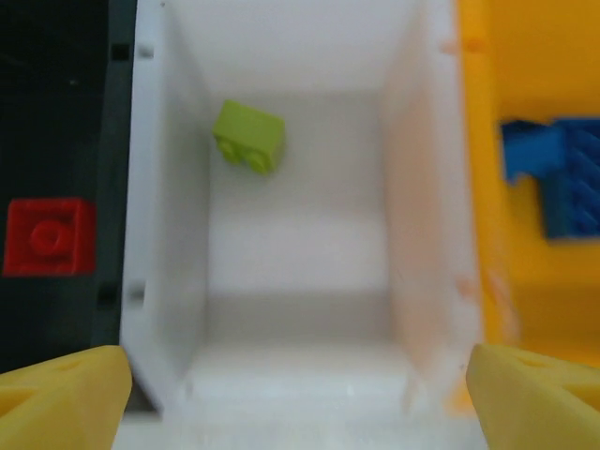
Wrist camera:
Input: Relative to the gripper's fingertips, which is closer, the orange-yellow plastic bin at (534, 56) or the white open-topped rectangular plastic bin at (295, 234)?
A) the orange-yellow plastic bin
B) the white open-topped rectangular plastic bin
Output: B) the white open-topped rectangular plastic bin
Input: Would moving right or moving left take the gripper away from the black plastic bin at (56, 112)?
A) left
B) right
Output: B) right
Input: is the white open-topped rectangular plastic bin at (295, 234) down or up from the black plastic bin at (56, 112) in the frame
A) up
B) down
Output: B) down
